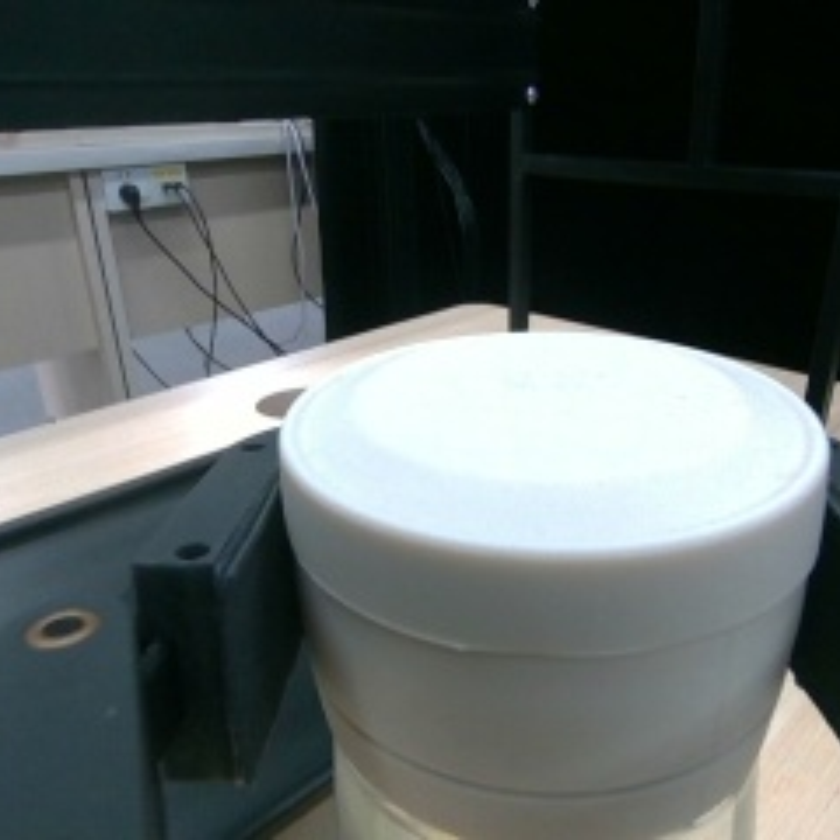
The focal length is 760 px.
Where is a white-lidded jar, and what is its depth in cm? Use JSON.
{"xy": [547, 579], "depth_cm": 6.4}
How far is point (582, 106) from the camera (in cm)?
115.6
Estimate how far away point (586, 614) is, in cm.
6.5
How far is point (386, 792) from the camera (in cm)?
8.0
